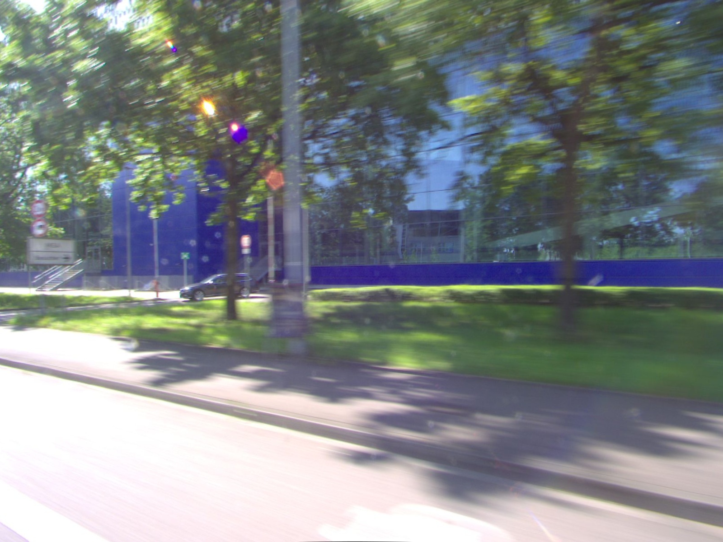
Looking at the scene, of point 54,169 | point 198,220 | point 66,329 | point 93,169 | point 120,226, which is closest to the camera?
point 66,329

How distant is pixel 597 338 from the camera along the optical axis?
406 inches

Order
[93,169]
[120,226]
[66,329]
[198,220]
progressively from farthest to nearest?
[120,226]
[198,220]
[93,169]
[66,329]

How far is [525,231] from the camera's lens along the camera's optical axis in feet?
147

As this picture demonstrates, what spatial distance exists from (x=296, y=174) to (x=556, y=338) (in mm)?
5965

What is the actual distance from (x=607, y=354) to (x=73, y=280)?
173 feet

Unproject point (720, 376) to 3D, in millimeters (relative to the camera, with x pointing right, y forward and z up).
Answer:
(4333, 5418, -1222)

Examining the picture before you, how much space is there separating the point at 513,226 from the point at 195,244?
33480mm

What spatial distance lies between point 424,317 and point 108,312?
1108 cm

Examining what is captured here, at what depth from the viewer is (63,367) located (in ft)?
23.2

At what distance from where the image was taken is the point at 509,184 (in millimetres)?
15495

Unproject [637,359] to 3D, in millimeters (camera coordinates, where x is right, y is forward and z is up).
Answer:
(4155, 6742, -1286)

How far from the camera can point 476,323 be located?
12.8 meters

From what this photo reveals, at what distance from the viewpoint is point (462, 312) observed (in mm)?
14165

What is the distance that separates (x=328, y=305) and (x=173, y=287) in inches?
989

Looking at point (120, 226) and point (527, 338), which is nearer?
point (527, 338)

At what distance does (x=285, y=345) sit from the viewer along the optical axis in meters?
8.13

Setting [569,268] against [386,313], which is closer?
[569,268]

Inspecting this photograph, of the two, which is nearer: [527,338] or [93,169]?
[527,338]

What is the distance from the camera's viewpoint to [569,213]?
9.06 metres

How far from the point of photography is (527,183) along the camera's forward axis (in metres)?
15.8

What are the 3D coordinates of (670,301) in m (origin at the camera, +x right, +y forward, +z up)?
(9.41, 13.67, -0.88)

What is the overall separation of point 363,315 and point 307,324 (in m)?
7.79
